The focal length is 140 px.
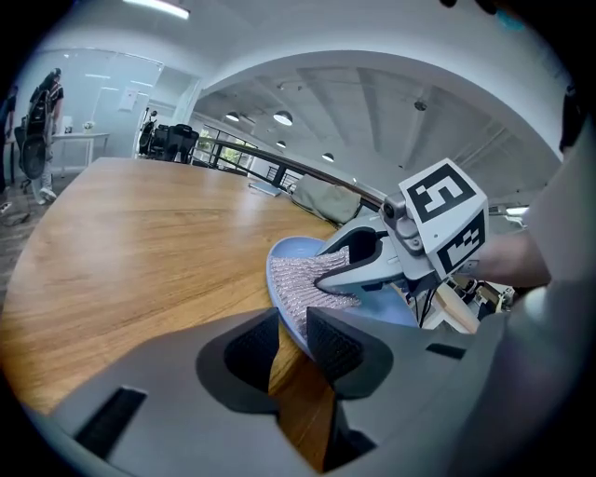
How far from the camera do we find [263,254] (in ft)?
0.70

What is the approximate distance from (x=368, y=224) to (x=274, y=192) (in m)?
0.60

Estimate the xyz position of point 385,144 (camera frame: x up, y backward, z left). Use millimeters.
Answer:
(3182, -3731, -2986)

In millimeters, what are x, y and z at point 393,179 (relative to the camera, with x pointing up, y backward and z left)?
(2328, -4569, -3769)

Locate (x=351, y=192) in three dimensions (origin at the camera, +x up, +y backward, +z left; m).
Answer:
(0.226, -0.633, -0.266)

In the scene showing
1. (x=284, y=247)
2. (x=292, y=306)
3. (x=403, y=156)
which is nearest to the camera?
(x=292, y=306)

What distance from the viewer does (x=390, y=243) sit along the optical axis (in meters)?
0.14

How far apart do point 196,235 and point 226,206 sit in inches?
6.16

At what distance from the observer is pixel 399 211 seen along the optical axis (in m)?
0.12

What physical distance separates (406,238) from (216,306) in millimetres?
192

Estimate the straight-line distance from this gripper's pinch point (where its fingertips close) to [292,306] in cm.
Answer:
3.0

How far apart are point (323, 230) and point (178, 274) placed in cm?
44.5

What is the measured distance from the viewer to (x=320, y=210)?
66.2 centimetres

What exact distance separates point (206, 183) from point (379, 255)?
505 millimetres

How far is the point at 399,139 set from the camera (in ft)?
10.15

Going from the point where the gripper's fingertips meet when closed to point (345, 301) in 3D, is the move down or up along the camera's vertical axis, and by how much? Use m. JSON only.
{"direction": "down", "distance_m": 0.024}

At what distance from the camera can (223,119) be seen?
4.16m

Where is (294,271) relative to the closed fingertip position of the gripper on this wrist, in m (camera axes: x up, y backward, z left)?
(0.014, -0.055, 0.010)

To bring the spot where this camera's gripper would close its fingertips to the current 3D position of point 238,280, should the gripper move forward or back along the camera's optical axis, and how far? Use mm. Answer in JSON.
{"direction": "forward", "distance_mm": 40}

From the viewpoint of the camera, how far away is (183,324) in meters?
0.08

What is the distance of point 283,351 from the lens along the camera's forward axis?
0.324 feet

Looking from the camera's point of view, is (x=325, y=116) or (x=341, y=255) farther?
(x=325, y=116)

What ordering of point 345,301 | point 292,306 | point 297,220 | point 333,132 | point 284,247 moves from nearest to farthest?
point 292,306 < point 345,301 < point 284,247 < point 297,220 < point 333,132

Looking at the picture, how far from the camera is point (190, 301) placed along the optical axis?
102 mm

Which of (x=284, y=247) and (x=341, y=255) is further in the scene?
(x=284, y=247)

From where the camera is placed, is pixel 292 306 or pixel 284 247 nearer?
pixel 292 306

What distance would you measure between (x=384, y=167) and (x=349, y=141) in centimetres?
168.6
